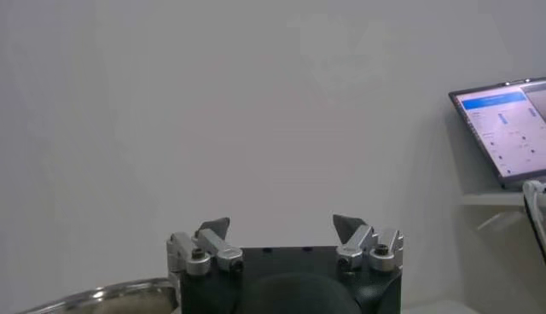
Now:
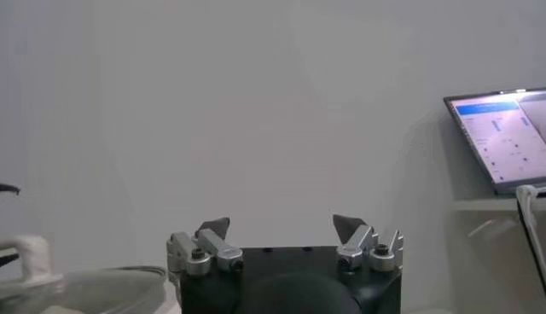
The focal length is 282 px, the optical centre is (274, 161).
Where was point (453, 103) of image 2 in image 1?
[458, 98]
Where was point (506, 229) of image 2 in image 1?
[515, 221]
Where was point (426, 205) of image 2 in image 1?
[434, 200]
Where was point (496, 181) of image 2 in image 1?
[503, 175]
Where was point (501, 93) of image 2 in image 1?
[507, 84]
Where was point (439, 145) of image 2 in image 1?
[446, 140]
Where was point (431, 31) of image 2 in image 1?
[434, 25]
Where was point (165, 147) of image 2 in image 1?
[176, 155]
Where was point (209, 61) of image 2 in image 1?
[214, 69]
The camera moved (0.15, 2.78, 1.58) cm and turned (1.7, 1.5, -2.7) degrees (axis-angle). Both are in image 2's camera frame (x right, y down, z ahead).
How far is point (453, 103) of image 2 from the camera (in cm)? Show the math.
Match in image 1: (458, 98)
Lens distortion: small
Without the rotation = (458, 98) rotated by (-1.7, -1.5, 2.7) degrees = (449, 116)
Parallax in y = 116 - 103 = 13 px
Pixels from centre = 116 - 161 = -45 px
Depth = (focal length * move down - pixels from centre * move ahead) / parallax = (282 * 2.78 - (-45) * 1.58) / 13 = (783.96 - (-71.1)) / 13 = 855.06 / 13 = 65.8 cm
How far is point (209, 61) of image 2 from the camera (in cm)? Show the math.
Match in image 1: (214, 69)
Lens distortion: small
Without the rotation = (214, 69) rotated by (-1.7, -1.5, 2.7) degrees = (211, 75)
Parallax in y = 75 - 61 = 14 px
Pixels from centre = 75 - 161 = -86 px
Depth = (focal length * move down - pixels from centre * move ahead) / parallax = (282 * 2.78 - (-86) * 1.58) / 14 = (783.96 - (-135.88)) / 14 = 919.84 / 14 = 65.7 cm
